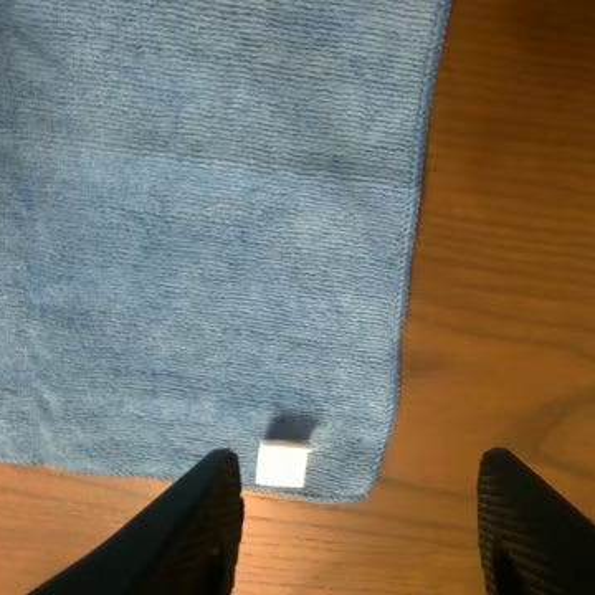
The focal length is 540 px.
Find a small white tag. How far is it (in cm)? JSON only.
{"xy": [283, 455], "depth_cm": 23.4}
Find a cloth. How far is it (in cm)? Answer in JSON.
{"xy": [124, 166], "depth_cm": 19.6}
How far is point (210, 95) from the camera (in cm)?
19.0
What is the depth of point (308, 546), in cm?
25.2
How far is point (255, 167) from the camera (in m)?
0.20
